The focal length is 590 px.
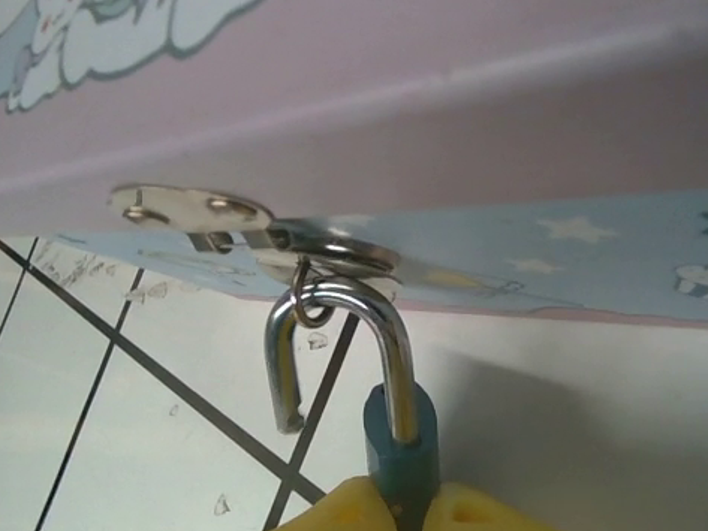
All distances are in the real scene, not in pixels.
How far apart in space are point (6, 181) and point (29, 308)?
197 mm

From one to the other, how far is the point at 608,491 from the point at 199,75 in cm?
8.0

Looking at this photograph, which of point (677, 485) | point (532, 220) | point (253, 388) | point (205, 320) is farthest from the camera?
point (205, 320)

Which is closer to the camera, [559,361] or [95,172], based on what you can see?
[95,172]

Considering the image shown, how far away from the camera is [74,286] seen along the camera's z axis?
0.770 feet

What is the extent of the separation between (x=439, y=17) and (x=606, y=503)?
0.255 ft

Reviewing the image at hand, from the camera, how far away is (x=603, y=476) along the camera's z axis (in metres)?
0.087

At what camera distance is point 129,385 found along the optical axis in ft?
0.613

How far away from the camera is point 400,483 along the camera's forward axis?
0.085m

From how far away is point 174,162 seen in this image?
61 millimetres

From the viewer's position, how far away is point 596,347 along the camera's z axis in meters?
0.094

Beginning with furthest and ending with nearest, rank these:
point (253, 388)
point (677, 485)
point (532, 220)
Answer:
point (253, 388) > point (677, 485) > point (532, 220)

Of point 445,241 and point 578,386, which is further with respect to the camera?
point 578,386

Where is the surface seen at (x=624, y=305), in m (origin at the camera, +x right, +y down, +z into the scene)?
(0.038, 0.006, 0.081)

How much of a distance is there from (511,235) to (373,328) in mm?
27

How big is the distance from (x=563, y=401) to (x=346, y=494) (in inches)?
1.54

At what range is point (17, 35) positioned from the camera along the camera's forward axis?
9.4 centimetres

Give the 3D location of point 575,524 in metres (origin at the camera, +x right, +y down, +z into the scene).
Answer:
(0.035, 0.041, 0.088)

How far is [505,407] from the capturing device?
102 mm

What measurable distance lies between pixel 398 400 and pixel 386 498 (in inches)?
0.60

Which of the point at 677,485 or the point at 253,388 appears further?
the point at 253,388

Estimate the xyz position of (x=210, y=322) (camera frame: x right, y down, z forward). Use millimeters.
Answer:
(-40, 16, 168)

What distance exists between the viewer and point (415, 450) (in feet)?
0.280
